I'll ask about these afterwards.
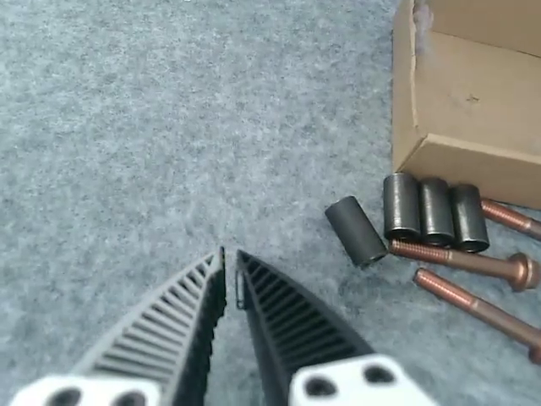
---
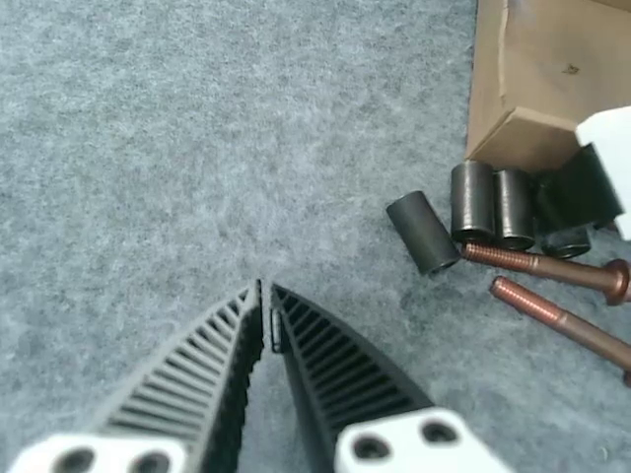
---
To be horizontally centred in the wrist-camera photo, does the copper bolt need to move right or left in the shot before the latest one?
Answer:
Left.
